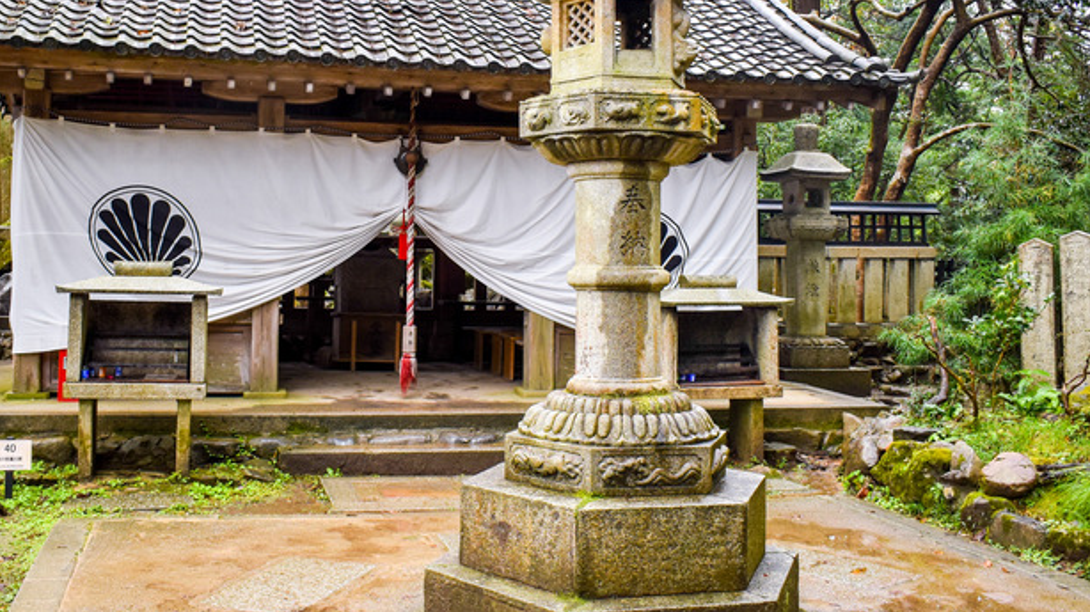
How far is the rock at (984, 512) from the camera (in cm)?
636.7
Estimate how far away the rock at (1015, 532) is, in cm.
601.2
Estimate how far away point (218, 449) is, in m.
7.969
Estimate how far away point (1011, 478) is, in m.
6.391
